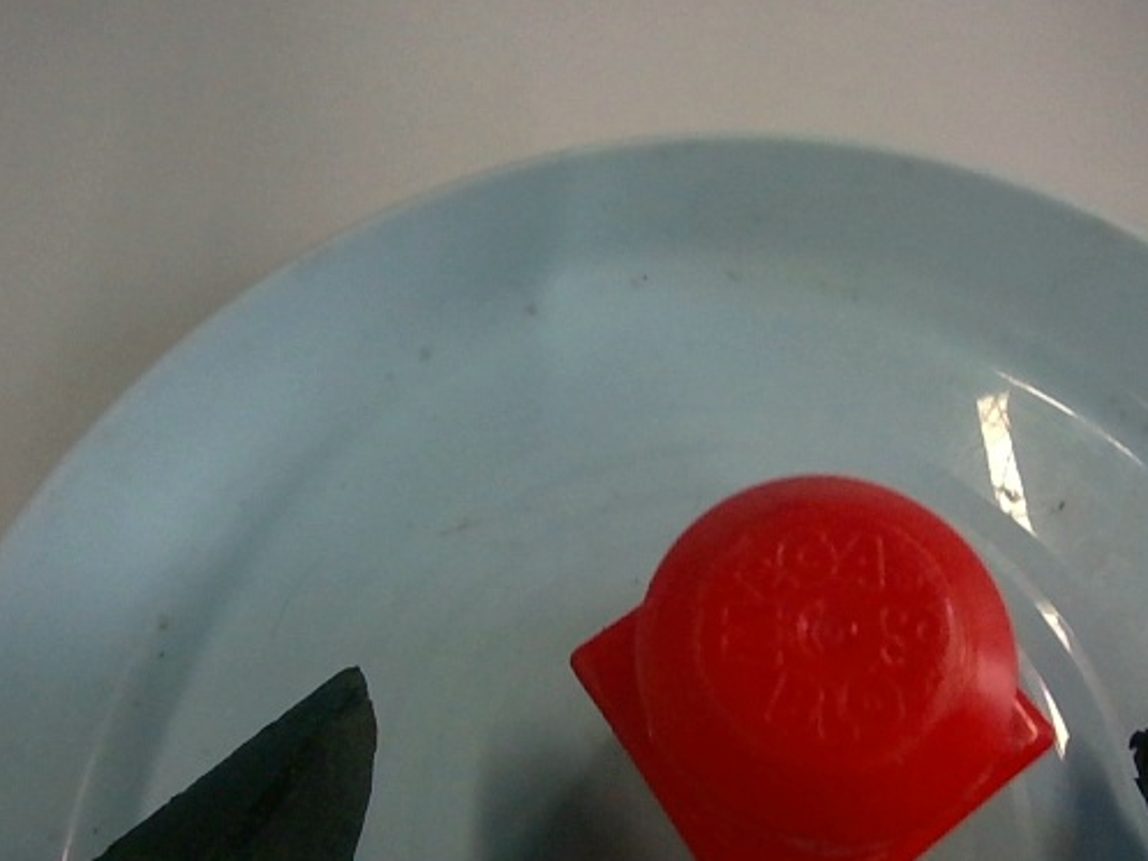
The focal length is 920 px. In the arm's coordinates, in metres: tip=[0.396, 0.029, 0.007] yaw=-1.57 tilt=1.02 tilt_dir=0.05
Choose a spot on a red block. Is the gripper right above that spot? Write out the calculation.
Red block: at (821, 698)
Going straight down, the gripper lands at: (755, 704)
Error right in the image ≈ 0.005 m
Error up in the image ≈ -0.007 m
Image right, in the arm's axes = (cos(yaw), sin(yaw)) = (cos(-1.57), sin(-1.57)) = (0.001, -1.000)
Image up, in the arm's axes = (-sin(yaw), cos(yaw)) = (1.000, 0.001)
Move = error right * image right + error up * image up = 0.005 * (0.001, -1.000) + (-0.007) * (1.000, 0.001) = (-0.007, -0.005) m
New position = tip + move = (0.396, 0.029) + (-0.007, -0.005) = (0.389, 0.024) m
Distance to move = sqrt((-0.007)^2 + (-0.005)^2) = 0.009 m
Lined up (within 0.02 m)? 0.009 < 0.02, so yes
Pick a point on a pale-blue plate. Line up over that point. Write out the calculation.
Pale-blue plate: at (379, 435)
Going straight down, the gripper lands at: (755, 704)
Error right in the image ≈ -0.052 m
Error up in the image ≈ 0.041 m
Image right, in the arm's axes = (cos(yaw), sin(yaw)) = (cos(-1.57), sin(-1.57)) = (0.001, -1.000)
Image up, in the arm's axes = (-sin(yaw), cos(yaw)) = (1.000, 0.001)
Move = error right * image right + error up * image up = -0.052 * (0.001, -1.000) + 0.041 * (1.000, 0.001) = (0.041, 0.052) m
New position = tip + move = (0.396, 0.029) + (0.041, 0.052) = (0.437, 0.081) m
Distance to move = sqrt(0.041^2 + 0.052^2) = 0.066 m
Lined up to begin with (within 0.02 m)? 0.066 >= 0.02, so no
